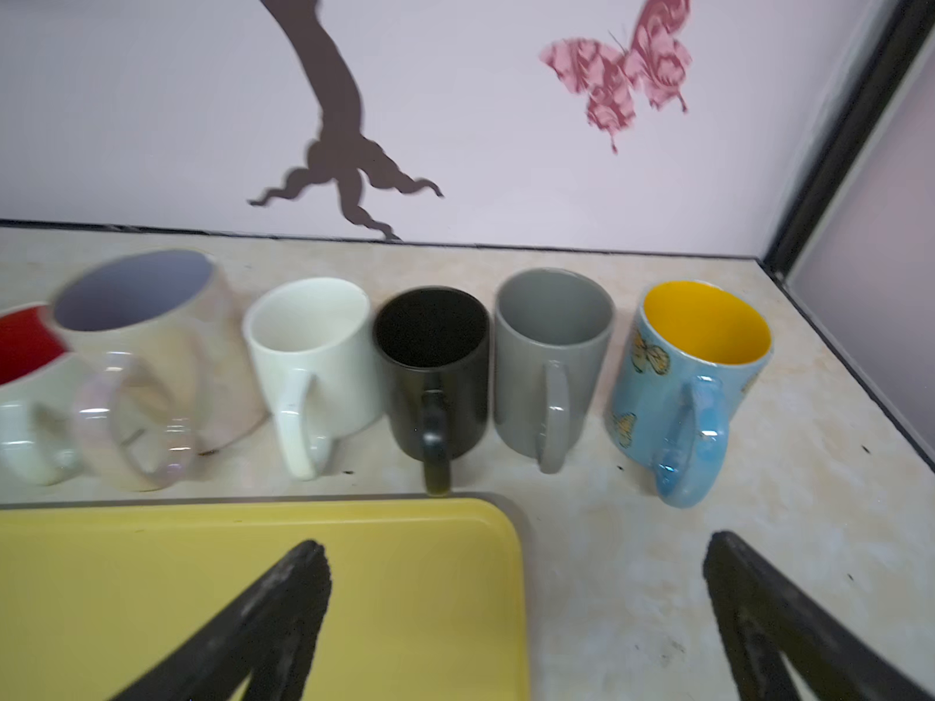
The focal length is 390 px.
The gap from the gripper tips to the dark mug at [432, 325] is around 22.2 cm.
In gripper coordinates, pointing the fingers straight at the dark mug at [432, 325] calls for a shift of 6.0 cm left and 4.2 cm down.
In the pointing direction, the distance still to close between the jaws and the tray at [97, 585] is 8.0 cm.
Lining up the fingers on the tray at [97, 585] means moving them 23.6 cm left and 13.4 cm down.
